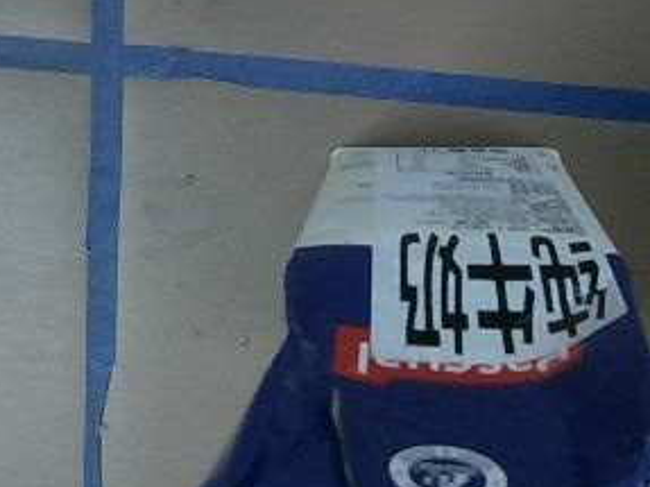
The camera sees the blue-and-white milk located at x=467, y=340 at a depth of 198 millimeters.
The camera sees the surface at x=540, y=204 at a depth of 254 millimeters.
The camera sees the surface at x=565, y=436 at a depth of 166 millimeters.
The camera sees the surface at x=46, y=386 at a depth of 366 millimeters.
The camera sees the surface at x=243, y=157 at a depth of 336 millimeters.
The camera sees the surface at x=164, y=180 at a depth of 341 millimeters.
